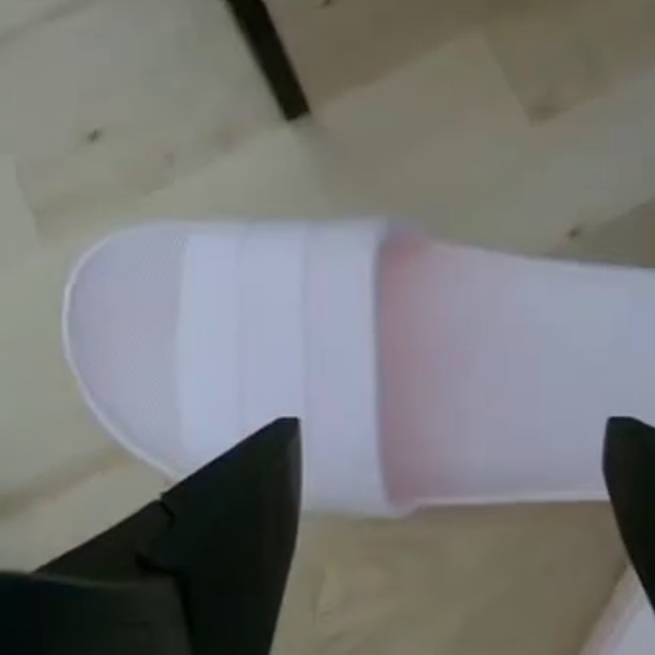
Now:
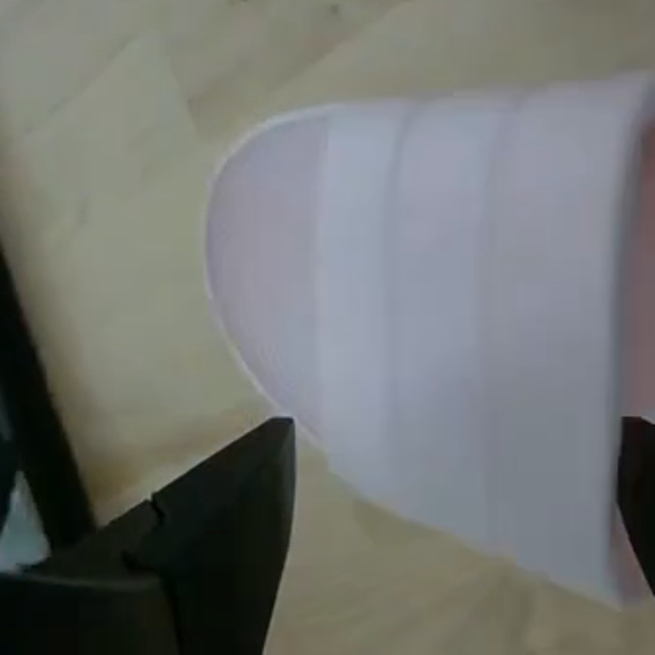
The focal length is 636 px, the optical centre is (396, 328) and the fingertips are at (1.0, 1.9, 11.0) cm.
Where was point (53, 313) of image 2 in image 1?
out of view
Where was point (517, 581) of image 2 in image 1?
[310, 551]
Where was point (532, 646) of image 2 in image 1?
[325, 606]
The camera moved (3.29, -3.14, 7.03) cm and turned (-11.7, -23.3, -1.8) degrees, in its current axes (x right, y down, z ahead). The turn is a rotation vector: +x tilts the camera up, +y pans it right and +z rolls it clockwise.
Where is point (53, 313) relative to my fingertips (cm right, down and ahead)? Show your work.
Match in image 1: out of view, so can't triangulate
Depth by eye ~ 24.5 cm
Right of the camera = (x - centre x) * depth / focal length = (53 - 396) * 24.5 / 636 = -13.2 cm
Down from the camera = (y - centre y) * depth / focal length = (313 - 328) * 24.5 / 636 = -0.6 cm
From the fingertips = (right, down, depth) - fingertips = (-13.2, -0.6, 24.5) - (1.0, 1.9, 11.0) = (-14.2, -2.5, 13.5) cm
Between the fingers? no
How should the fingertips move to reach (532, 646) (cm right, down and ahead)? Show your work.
Match in image 1: (325, 606)
Lens distortion: small
Without the rotation = (325, 606) rotated by (11.7, 23.3, 1.8) degrees = (580, 469)
Shift in y = 469 - 646 = -177 px
Pixels from centre = 469 - 328 = 141 px
Depth = (focal length * move down - pixels from centre * move ahead) / shift = (636 * (-3.14) - 141 * 7.03) / (-177) = (-1997.04 - 991.23) / (-177) = -2988.27 / (-177) = 16.9 cm
Right of the camera = (x - centre x) * depth / focal length = (532 - 396) * 16.9 / 636 = 3.6 cm
Down from the camera = (y - centre y) * depth / focal length = (646 - 328) * 16.9 / 636 = 8.4 cm
From the fingertips = (right, down, depth) - fingertips = (3.6, 8.4, 16.9) - (1.0, 1.9, 11.0) = (2.6, 6.5, 5.9) cm
Between the fingers? no
